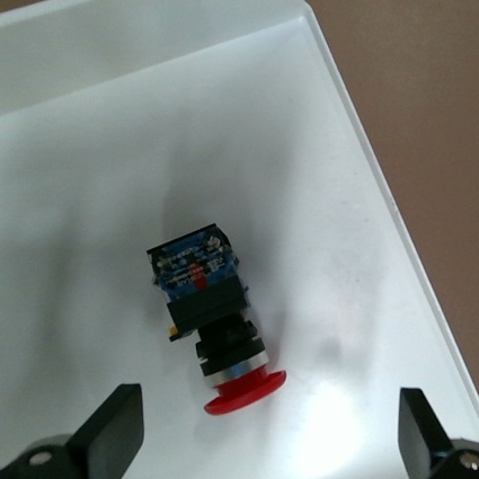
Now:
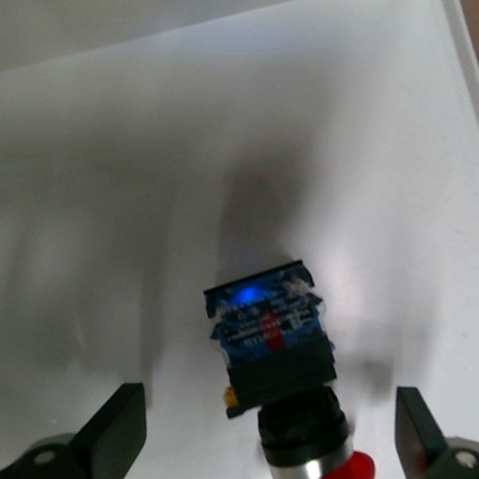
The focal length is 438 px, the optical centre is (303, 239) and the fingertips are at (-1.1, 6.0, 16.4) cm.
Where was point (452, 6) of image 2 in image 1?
[321, 43]
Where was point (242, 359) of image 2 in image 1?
[177, 296]
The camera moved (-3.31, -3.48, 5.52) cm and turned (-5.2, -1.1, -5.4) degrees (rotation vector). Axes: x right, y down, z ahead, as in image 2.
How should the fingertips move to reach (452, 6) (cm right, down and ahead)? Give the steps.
Same point in image 1: (321, 43)
Lens distortion: small
Corrected for the turn = (321, 43) rotated by (5.2, 1.1, 5.4) degrees = (352, -4)
Shift in x = 352 - 452 = -100 px
Pixels from centre = 352 - 303 = 49 px
Depth = (focal length × move right - pixels from centre × move ahead) / shift = (438 × (-3.31) - 49 × 5.52) / (-100) = (-1449.78 - 270.48) / (-100) = -1720.26 / (-100) = 17.2 cm
Right of the camera ≈ 5.9 cm
Down from the camera ≈ -9.3 cm
From the fingertips = (right, down, depth) - fingertips = (5.9, -9.3, 17.2) - (-1.1, 6.0, 16.4) = (7.0, -15.3, 0.8) cm
Between the fingers? no
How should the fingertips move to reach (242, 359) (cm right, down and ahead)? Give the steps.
Same point in image 1: (177, 296)
Lens distortion: small
Corrected for the turn = (177, 296) rotated by (5.2, 1.1, 5.4) degrees = (184, 244)
Shift in y = 244 - 359 = -115 px
Pixels from centre = 244 - 239 = 5 px
Depth = (focal length × move down - pixels from centre × move ahead) / shift = (438 × (-3.48) - 5 × 5.52) / (-115) = (-1524.24 - 27.6) / (-115) = -1551.84 / (-115) = 13.5 cm
Right of the camera = (x - centre x) × depth / focal length = (242 - 303) × 13.5 / 438 = -1.9 cm
Down from the camera = (y - centre y) × depth / focal length = (359 - 239) × 13.5 / 438 = 3.7 cm
From the fingertips = (right, down, depth) - fingertips = (-1.9, 3.7, 13.5) - (-1.1, 6.0, 16.4) = (-0.8, -2.3, -2.9) cm
Between the fingers? no
